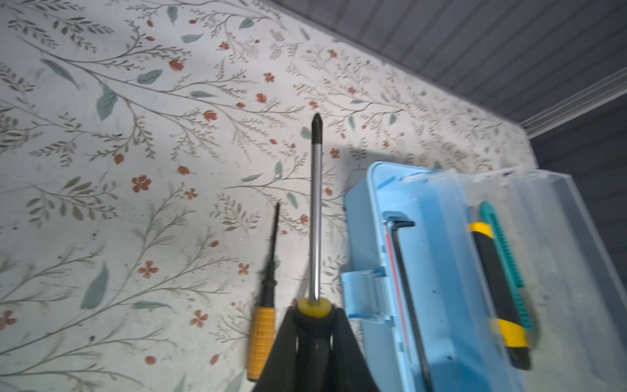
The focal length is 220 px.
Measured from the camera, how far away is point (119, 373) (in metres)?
0.17

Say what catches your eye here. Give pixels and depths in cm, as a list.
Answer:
- blue tool box (366, 189): 25.4 cm

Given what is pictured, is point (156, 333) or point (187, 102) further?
point (187, 102)

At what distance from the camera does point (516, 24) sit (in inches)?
16.85

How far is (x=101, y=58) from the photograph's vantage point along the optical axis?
24.2 centimetres

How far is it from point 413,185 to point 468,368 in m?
0.23

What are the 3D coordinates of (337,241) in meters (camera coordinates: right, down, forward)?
(0.030, 0.055, 0.284)

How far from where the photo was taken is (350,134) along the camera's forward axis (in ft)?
1.16

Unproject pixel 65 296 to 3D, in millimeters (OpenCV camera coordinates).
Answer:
(-198, 74, 175)

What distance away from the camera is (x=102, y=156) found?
0.701 feet

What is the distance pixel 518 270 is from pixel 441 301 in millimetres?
100

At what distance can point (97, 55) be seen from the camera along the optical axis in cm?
24.1

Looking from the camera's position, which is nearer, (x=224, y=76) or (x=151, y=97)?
(x=151, y=97)

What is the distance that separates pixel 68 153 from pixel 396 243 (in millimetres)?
376

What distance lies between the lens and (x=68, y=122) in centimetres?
21.2

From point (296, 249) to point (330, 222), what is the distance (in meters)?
0.06

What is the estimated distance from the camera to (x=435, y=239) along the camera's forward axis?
0.33 meters

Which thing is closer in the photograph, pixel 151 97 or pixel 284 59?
pixel 151 97
